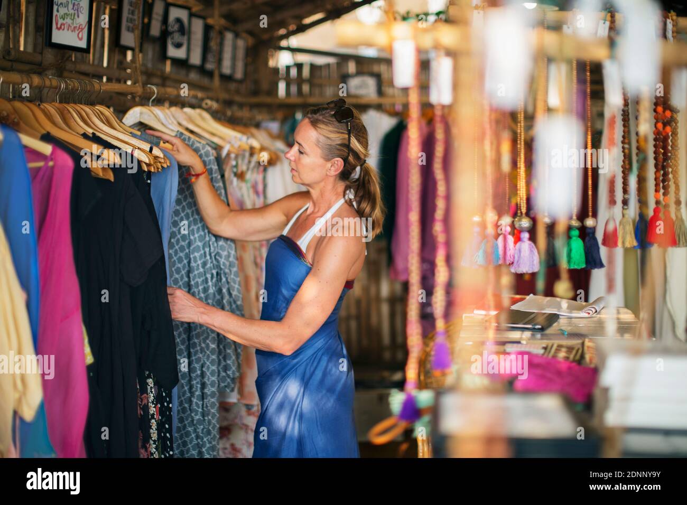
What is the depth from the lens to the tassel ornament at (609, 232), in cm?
308.6
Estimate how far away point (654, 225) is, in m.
2.961
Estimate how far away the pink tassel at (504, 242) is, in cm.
294.1
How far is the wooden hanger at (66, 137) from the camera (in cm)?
203.7
